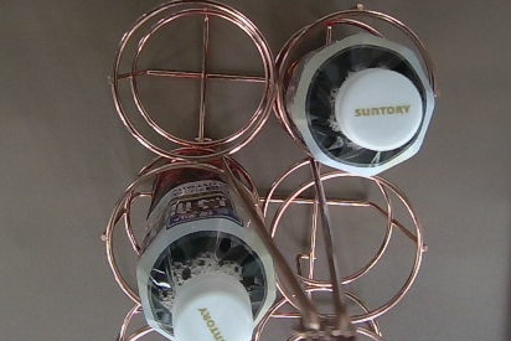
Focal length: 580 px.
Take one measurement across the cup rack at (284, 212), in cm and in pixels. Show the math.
Physical span ≈ 22.6 cm
Opposite edges: (117, 203), (417, 220)
Span in pixels = √((417 − 117)² + (220 − 203)²) = 300 px
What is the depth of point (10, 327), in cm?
42.8
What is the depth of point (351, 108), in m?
0.217
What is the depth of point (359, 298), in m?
0.445
